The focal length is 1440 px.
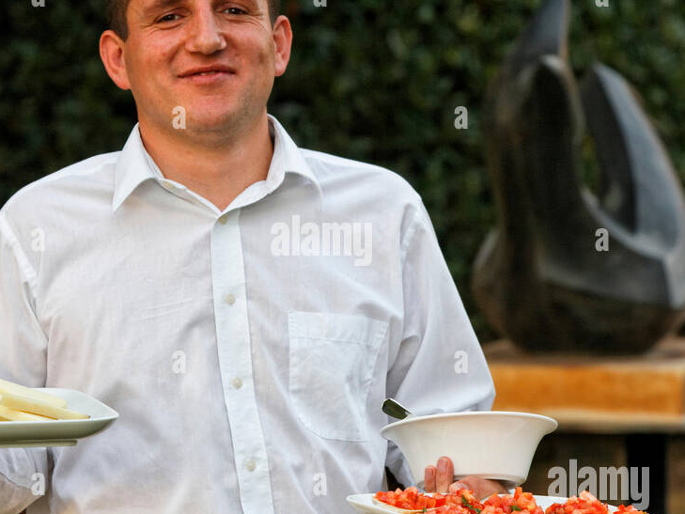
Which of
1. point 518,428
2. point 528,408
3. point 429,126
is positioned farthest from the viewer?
point 429,126

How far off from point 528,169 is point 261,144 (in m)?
1.95

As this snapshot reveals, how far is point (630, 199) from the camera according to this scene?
4589mm

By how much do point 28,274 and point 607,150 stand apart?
8.60 feet

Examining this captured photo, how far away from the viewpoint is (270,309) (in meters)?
2.50

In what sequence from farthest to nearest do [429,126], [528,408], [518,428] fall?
[429,126]
[528,408]
[518,428]

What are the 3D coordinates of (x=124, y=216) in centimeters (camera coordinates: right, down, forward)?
(-38, -7, 252)

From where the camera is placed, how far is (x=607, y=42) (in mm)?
6295

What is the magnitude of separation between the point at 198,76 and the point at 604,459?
258 centimetres

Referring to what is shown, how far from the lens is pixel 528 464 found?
250cm

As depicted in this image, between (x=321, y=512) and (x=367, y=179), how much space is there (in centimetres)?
63

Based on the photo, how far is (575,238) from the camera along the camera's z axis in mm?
4415

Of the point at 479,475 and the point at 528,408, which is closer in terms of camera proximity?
the point at 479,475

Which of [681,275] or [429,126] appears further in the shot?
[429,126]

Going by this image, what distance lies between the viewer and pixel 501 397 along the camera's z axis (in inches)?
157

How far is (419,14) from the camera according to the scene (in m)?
5.67

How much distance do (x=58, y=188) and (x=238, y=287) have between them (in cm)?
38

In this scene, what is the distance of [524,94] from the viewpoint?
432 centimetres

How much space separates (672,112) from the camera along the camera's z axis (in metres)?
6.69

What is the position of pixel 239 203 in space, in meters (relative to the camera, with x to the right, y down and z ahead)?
(-0.18, -0.09, 2.51)

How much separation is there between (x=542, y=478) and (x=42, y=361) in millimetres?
4777

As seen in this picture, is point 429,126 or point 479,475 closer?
point 479,475

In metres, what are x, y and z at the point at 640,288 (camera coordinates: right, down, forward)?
(0.89, 0.09, 4.32)
